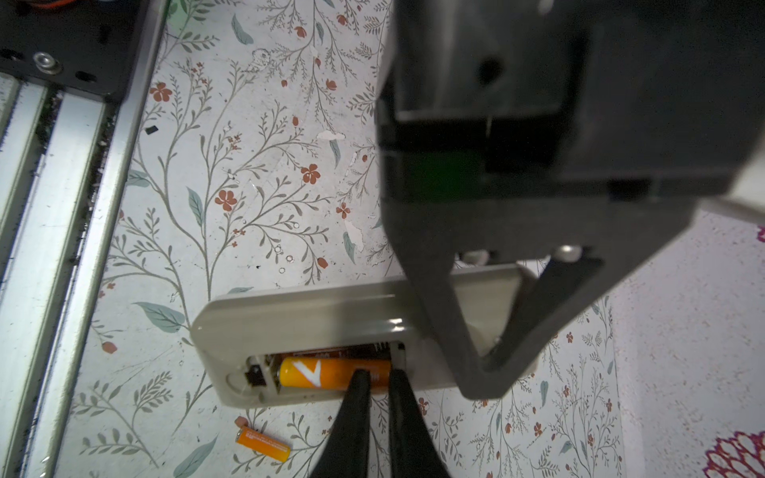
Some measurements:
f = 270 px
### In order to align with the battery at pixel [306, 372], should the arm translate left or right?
left

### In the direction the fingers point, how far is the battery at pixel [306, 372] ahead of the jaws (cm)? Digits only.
0.5

